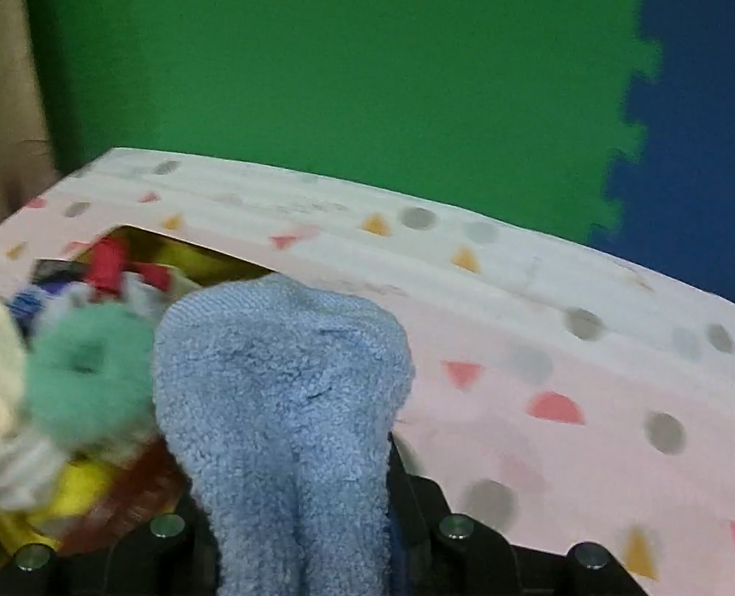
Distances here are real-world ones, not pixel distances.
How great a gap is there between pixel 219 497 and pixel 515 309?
287mm

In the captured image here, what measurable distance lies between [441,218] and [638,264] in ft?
0.65

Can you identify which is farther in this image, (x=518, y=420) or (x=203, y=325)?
(x=518, y=420)

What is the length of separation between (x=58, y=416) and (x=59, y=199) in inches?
16.85

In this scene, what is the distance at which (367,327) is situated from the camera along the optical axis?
11.8 centimetres

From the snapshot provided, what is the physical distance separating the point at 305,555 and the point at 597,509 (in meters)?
0.21

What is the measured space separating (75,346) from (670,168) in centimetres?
44.7

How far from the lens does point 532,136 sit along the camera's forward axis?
35.9 cm

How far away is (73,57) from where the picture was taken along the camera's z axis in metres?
0.52

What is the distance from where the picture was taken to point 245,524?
0.07 m

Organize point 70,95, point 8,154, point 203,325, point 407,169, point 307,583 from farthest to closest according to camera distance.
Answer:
point 70,95
point 8,154
point 407,169
point 203,325
point 307,583

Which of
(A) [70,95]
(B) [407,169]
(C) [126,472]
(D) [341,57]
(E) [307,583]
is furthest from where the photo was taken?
(A) [70,95]

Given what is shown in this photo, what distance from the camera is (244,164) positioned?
0.49 m

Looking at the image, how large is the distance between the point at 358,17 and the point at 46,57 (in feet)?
1.87

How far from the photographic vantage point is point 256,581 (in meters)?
0.07

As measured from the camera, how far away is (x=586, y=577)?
62 mm

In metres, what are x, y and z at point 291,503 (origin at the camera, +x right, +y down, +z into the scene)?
(-0.014, 0.039, 0.080)

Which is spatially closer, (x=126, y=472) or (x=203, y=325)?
(x=203, y=325)

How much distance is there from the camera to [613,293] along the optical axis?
0.34 meters

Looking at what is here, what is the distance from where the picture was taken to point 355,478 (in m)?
0.09

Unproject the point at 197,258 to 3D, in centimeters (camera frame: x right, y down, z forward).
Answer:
(-12.1, -2.9, 30.7)

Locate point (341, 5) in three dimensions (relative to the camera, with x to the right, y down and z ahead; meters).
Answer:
(-0.016, -0.265, 0.349)

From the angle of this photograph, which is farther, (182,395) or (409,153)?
(409,153)
